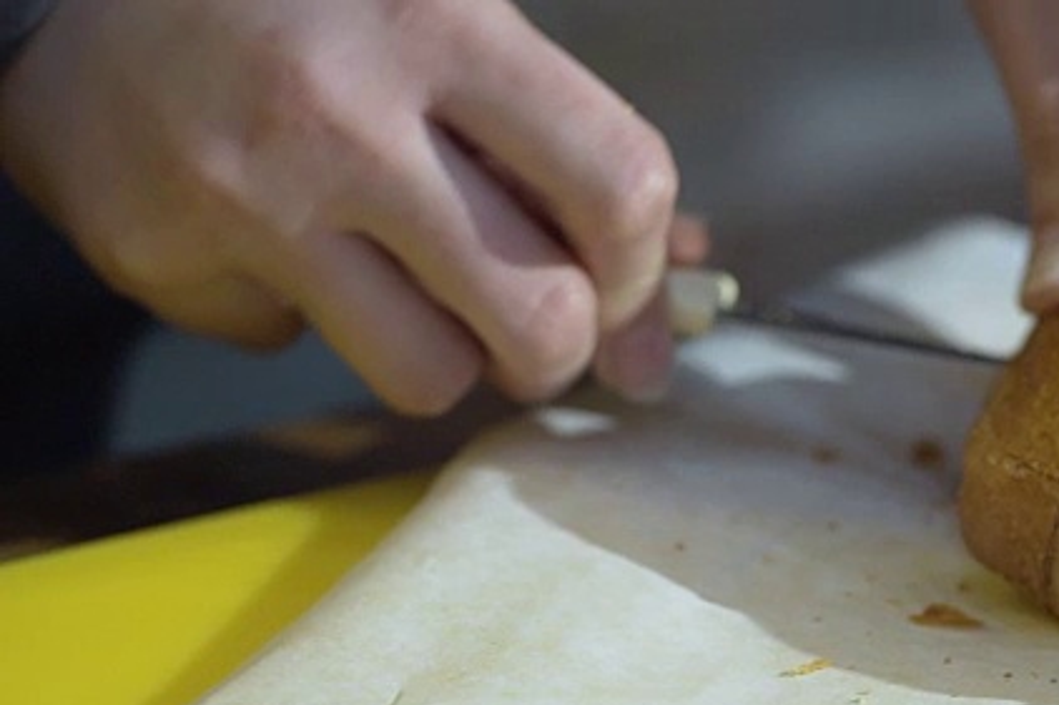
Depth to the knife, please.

59.7 centimeters

